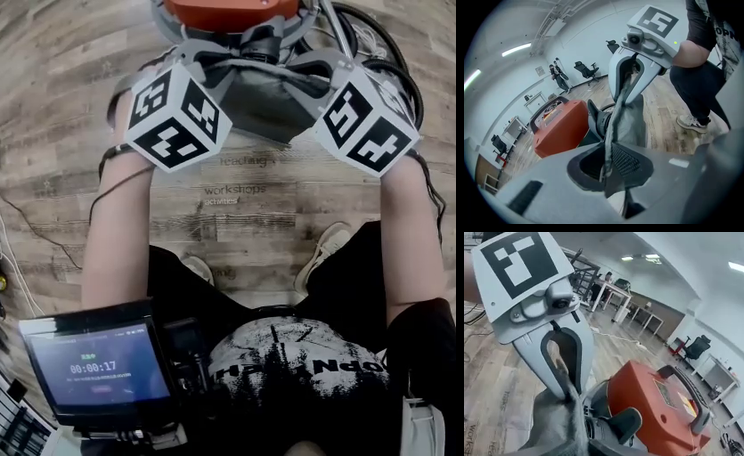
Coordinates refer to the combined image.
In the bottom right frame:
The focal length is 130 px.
How far away does the surface at (498, 393) sit from the point where this was shot (cm)? 41
In this picture, how far from the camera is the surface at (550, 264) (cm)? 12
What's the camera depth reading for the surface at (630, 278) (cm)? 645
nearer the camera? the surface at (598, 346) or the surface at (485, 356) surface at (485, 356)
How far back from the lens is the surface at (623, 335) (cm)? 249
Length of the straight line joining the surface at (485, 356) and the surface at (498, 393) (cm)? 30
What's the distance to the surface at (503, 309) from the camera position (cm)? 10
